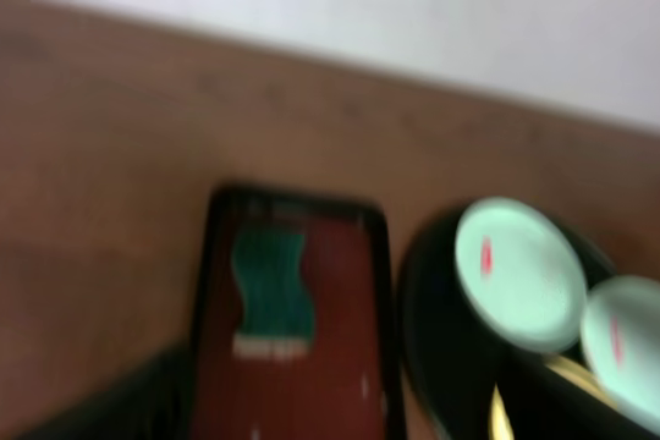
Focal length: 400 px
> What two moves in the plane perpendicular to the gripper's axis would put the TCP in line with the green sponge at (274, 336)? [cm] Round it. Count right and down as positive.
(-7, 19)
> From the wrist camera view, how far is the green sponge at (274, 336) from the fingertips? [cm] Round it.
30
